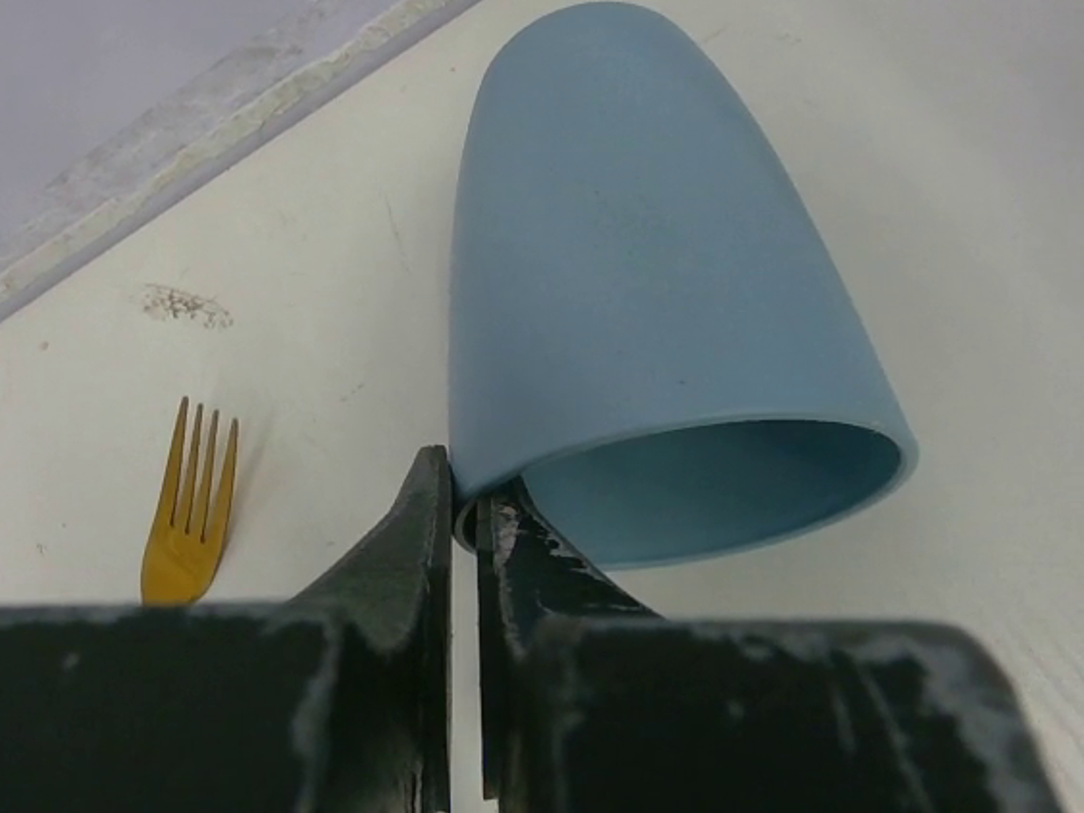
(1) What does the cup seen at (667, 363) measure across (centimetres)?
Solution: Something like 7.0 centimetres.
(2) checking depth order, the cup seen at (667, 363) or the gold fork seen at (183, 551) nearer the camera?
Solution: The cup is closer to the camera.
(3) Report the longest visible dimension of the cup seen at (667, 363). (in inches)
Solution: It comes to about 4.5 inches.
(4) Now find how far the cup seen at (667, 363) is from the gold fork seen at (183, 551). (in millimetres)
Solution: Approximately 153 millimetres.
